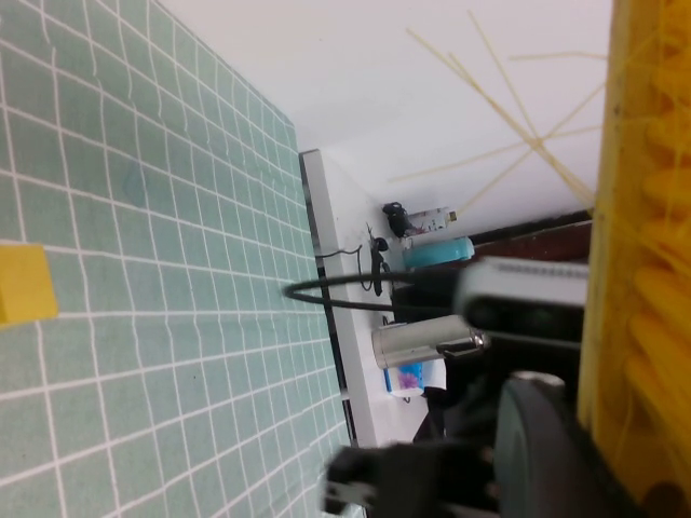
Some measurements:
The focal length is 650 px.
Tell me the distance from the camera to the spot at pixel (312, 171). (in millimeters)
about 1127 millimetres
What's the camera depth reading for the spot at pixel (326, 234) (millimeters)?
about 1101 millimetres
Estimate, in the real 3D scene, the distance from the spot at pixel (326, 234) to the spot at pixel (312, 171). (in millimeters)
about 117 millimetres
